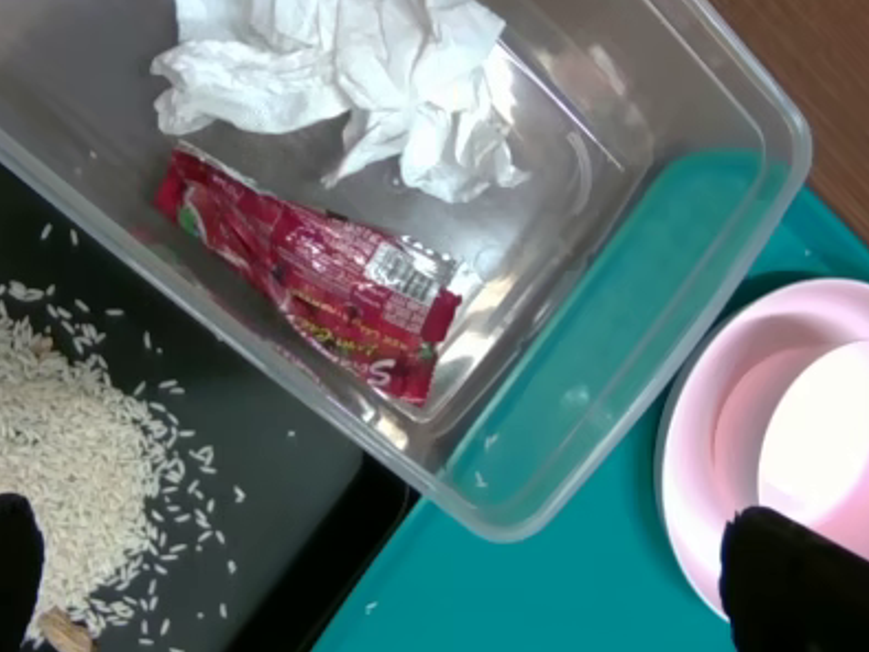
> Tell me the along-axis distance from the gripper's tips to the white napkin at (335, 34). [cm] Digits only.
20.4
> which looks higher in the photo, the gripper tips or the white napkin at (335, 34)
the white napkin at (335, 34)
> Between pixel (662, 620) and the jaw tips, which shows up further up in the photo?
the jaw tips
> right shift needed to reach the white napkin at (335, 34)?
no
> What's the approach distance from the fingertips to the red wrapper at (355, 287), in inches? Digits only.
8.0
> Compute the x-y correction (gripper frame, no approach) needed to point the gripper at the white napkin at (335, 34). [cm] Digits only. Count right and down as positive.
(-1.8, -3.9)
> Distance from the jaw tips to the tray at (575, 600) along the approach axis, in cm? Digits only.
17.9
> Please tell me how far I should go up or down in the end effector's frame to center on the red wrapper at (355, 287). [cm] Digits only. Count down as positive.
6.4
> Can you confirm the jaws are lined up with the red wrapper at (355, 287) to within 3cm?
no
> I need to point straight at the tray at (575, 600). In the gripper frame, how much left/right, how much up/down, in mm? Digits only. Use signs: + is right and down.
(95, 227)
